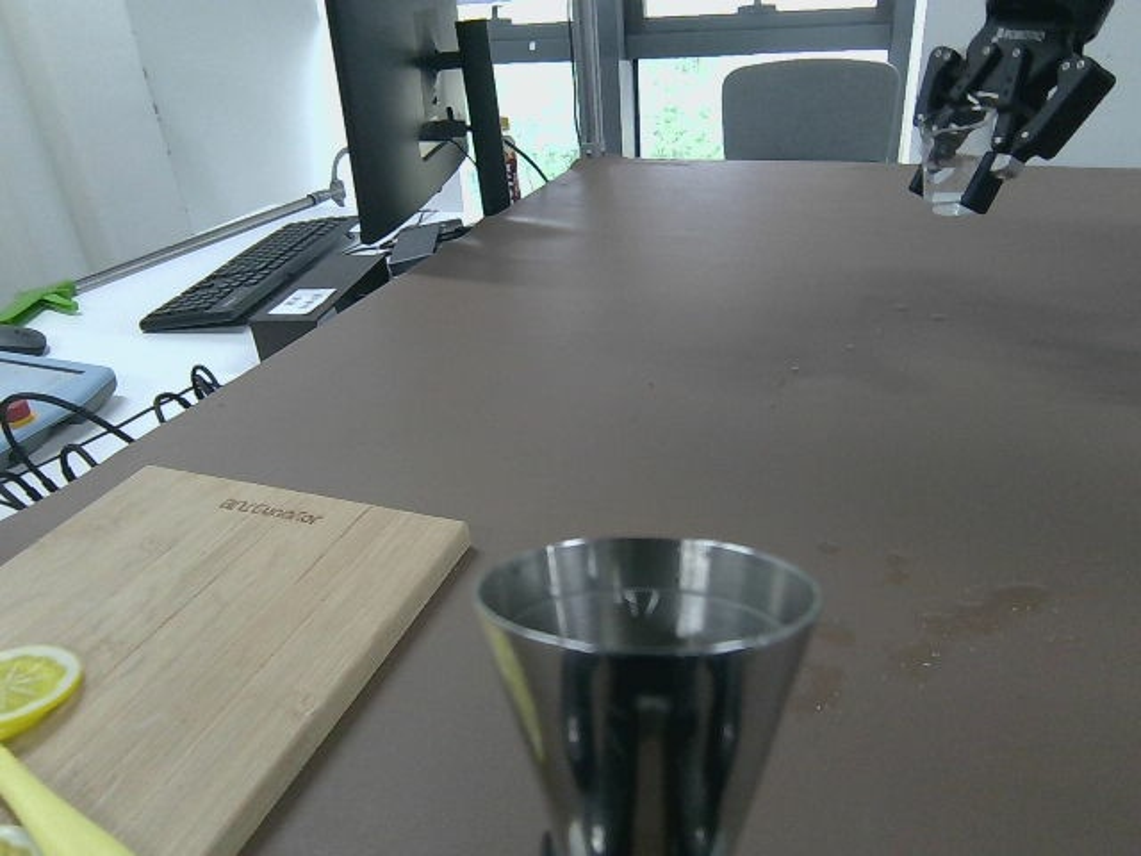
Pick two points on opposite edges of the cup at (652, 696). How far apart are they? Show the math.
Physical span ≈ 3.6 cm
Edge pixels: (510, 696), (788, 696)
Apparent span = 788 − 510 = 278 px
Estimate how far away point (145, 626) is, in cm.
41.0
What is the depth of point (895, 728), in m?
0.351
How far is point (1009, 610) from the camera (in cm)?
40.6
